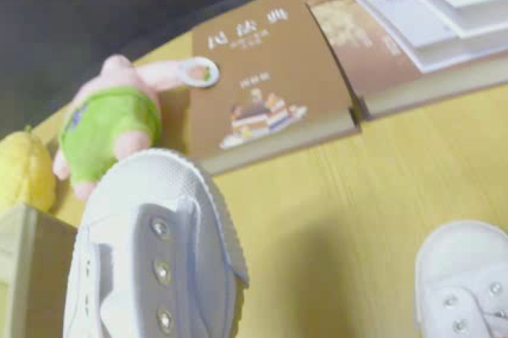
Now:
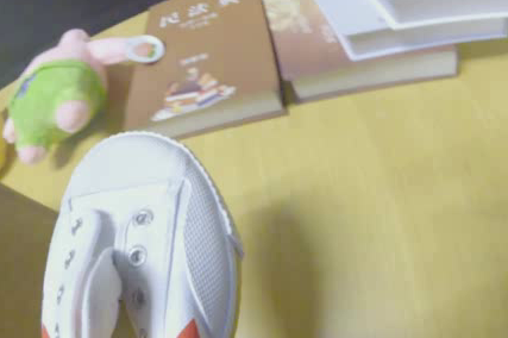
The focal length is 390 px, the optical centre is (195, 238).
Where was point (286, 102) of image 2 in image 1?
[358, 120]
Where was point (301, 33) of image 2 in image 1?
[363, 47]
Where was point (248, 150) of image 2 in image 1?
[326, 172]
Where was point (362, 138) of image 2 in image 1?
[441, 153]
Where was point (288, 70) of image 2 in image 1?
[358, 86]
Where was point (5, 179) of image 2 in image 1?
[59, 215]
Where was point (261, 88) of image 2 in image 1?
[333, 106]
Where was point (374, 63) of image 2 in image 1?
[442, 73]
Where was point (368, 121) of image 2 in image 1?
[444, 135]
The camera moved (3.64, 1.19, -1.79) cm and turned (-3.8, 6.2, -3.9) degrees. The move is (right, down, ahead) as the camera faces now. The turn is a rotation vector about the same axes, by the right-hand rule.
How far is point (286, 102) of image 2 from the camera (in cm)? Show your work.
Match in image 1: (358, 120)
Lens distortion: too large to triangulate
Estimated depth ≈ 35.0 cm
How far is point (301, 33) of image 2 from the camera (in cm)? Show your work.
Match in image 1: (363, 47)
Lens distortion: too large to triangulate
Estimated depth ≈ 32.9 cm
